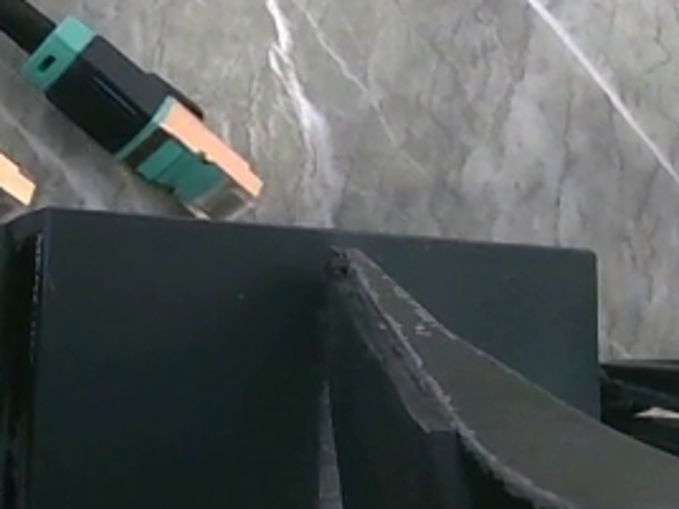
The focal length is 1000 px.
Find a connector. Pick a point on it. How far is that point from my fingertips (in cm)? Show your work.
Where the fingertips would meet: pixel (174, 266), depth: about 14.9 cm
Connector: pixel (130, 110), depth: about 15.9 cm
Forward = object depth - fingertip depth = 15.9 - 14.9 = 1.0 cm
Right of the fingertips: about -0.7 cm
Down from the fingertips: about -2.4 cm
Straight-line distance = sqrt(forward^2 + right^2 + down^2) = sqrt(1.0^2 + (-0.7)^2 + (-2.4)^2) = 2.7 cm
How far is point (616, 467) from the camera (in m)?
0.070
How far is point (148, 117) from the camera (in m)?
0.159
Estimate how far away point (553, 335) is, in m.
0.169
